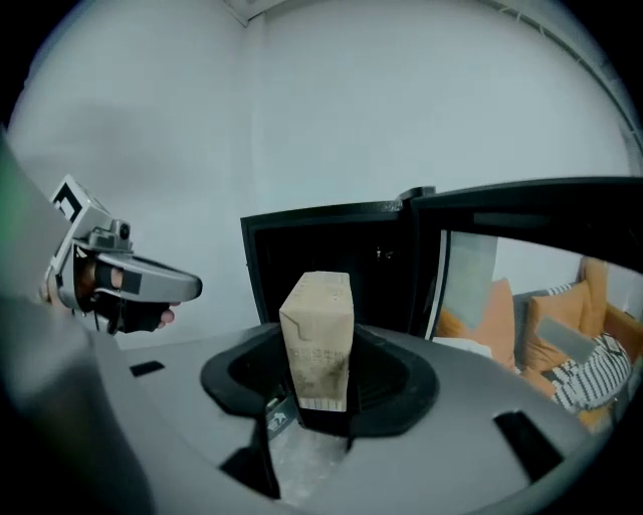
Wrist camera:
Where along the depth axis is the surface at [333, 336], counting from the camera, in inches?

Roughly 3.0 in from the viewpoint.

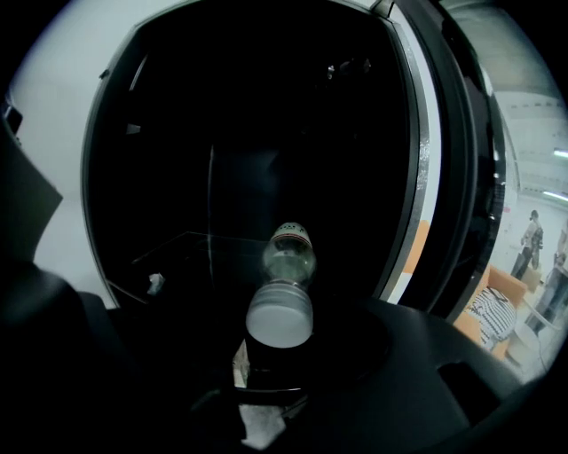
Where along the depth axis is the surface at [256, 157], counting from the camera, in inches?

Roughly 12.9 in from the viewpoint.

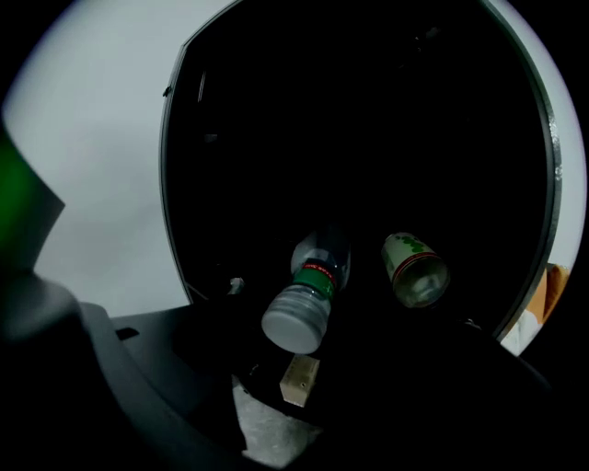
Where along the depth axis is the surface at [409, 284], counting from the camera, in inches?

Roughly 4.2 in from the viewpoint.

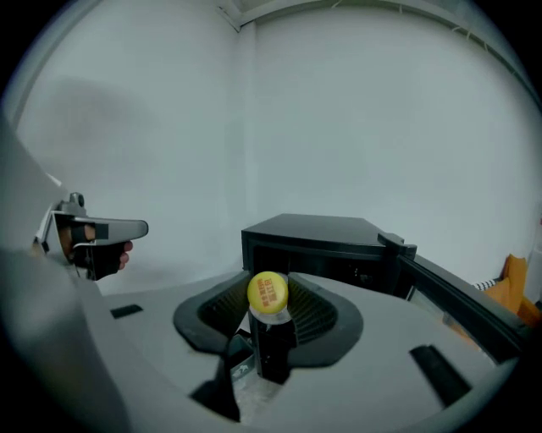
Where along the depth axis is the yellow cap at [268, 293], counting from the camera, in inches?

Roughly 3.7 in from the viewpoint.

